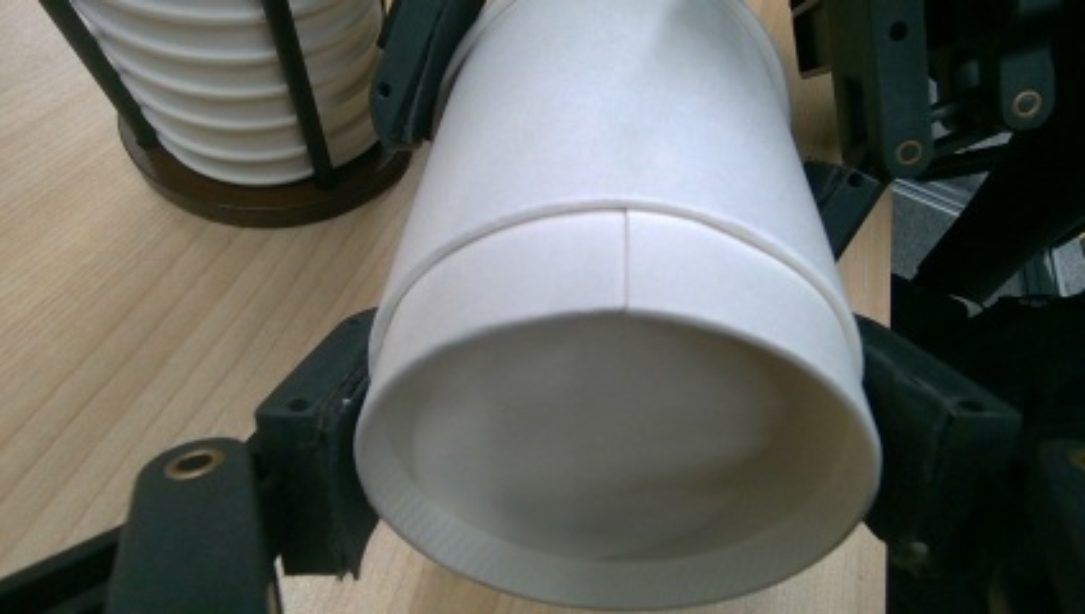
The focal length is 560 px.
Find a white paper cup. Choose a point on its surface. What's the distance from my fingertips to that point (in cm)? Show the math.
Where the fingertips would meet: pixel (590, 344), depth ≈ 11.4 cm
White paper cup: pixel (615, 441), depth ≈ 7.9 cm
Ahead = object depth − fingertip depth = 7.9 − 11.4 = -3.5 cm
Right of the fingertips ≈ 0.1 cm
Down from the fingertips ≈ 1.2 cm
Straight-line distance = √(ahead² + right² + down²) = √((-3.5)² + 0.1² + 1.2²) = 3.7 cm
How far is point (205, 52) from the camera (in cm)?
15.4
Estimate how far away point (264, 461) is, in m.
0.069
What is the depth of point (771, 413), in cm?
7.4
